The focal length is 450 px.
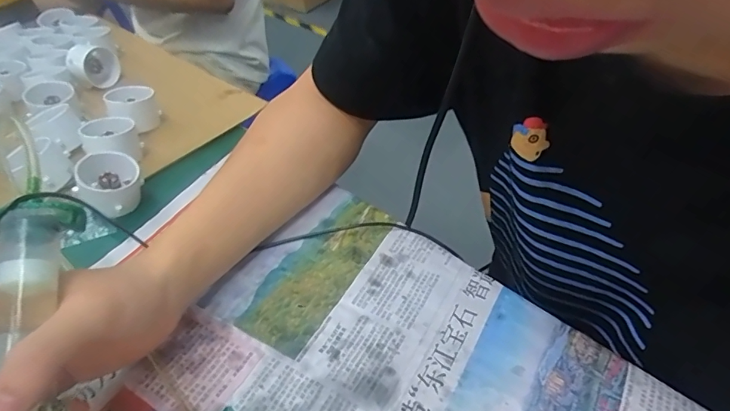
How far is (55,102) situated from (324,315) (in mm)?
419

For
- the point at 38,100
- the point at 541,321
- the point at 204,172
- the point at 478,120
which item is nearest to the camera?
the point at 541,321

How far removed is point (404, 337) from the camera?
30.0 centimetres

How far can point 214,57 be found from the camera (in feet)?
3.36

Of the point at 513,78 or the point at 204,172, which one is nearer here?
the point at 513,78

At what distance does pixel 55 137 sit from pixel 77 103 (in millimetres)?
78

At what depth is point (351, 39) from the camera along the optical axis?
0.36 m

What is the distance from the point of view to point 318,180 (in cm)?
38.7

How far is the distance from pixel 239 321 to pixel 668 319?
0.28 meters

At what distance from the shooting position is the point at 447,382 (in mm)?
276

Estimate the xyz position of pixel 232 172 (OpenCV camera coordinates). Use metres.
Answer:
(-0.102, -0.025, 0.343)

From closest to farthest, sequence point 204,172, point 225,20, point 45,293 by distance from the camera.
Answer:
point 45,293 < point 204,172 < point 225,20

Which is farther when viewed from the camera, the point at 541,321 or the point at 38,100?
the point at 38,100

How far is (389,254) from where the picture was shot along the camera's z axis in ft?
1.16

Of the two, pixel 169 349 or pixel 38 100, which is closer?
pixel 169 349

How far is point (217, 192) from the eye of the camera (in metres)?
0.33

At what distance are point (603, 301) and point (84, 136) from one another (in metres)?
0.46

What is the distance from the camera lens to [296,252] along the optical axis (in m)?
0.36

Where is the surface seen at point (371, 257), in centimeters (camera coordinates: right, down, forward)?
(0.5, 4.1, 35.3)

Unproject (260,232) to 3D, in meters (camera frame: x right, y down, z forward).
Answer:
(-0.081, 0.021, 0.346)

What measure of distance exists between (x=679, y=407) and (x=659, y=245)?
9.1 centimetres

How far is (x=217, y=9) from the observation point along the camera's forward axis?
0.86 meters

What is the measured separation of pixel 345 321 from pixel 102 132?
0.32 metres
